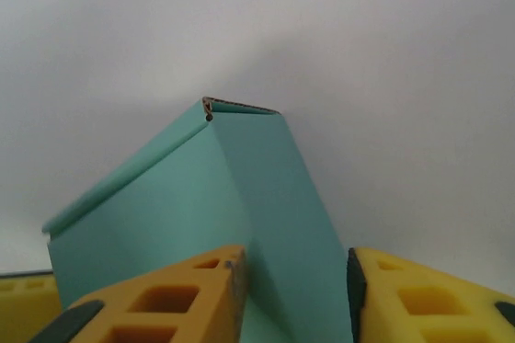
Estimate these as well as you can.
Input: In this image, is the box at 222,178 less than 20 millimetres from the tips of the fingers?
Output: No
